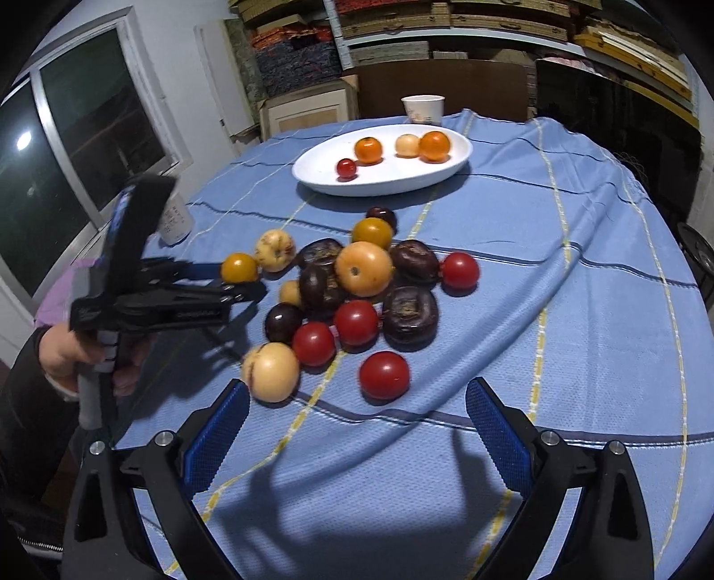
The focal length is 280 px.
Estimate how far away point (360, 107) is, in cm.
115.1
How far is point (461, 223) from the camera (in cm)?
25.9
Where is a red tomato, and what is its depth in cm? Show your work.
Location: (385, 371)
Endpoints: (359, 375), (409, 375)
Size in pixels = 409 - 359 = 50 px
True size ≈ 2.9 cm
Depth = focal length * true size / size in pixels = 280 * 2.9 / 50 = 16.2 cm
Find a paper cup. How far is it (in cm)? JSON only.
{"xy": [425, 109], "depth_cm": 37.9}
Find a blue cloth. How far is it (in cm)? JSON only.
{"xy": [395, 490], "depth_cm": 12.7}
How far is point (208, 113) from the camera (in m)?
1.08
